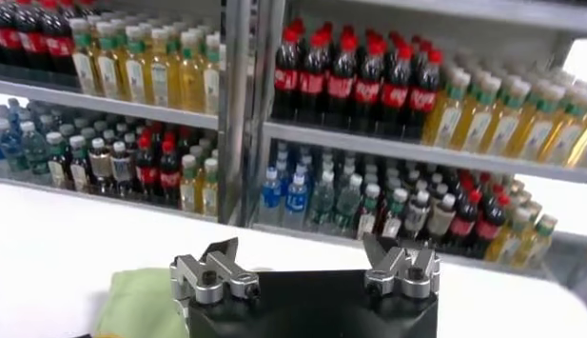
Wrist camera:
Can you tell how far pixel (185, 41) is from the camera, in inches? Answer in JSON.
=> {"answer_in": 31.7}
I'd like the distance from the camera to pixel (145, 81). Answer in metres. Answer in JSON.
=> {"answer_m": 0.856}
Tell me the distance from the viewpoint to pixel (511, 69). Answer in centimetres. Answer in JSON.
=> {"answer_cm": 91.0}
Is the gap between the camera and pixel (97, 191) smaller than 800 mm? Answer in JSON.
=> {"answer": false}
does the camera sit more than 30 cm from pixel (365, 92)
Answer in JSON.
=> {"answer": true}
